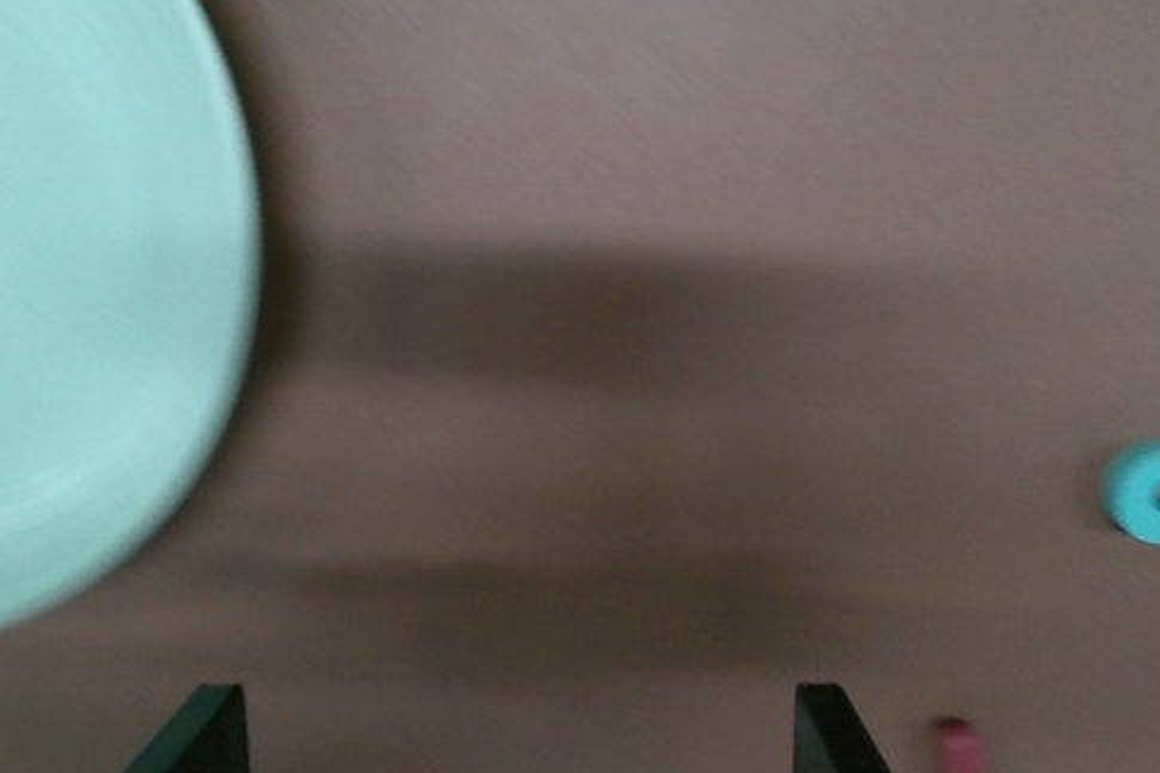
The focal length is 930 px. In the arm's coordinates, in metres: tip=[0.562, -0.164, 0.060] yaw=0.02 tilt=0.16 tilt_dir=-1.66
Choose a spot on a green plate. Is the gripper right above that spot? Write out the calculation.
Green plate: pixel (34, 221)
Going straight down, the gripper lands at: (544, 534)
Error right in the picture ≈ -0.113 m
Error up in the picture ≈ 0.081 m
Picture right, in the arm's axes = (cos(yaw), sin(yaw)) = (cos(0.02), sin(0.02)) = (1.000, 0.020)
Picture up, in the arm's axes = (-sin(yaw), cos(yaw)) = (-0.020, 1.000)
Move = error right × picture right + error up × picture up = -0.113 × (1.000, 0.020) + 0.081 × (-0.020, 1.000) = (-0.115, 0.079) m
Target = tip + move = (0.562, -0.164) + (-0.115, 0.079) = (0.447, -0.085) m
Distance to move = √((-0.115)² + 0.079²) = 0.140 m
Lined up (within 0.02 m)? 0.140 ≥ 0.02, so no
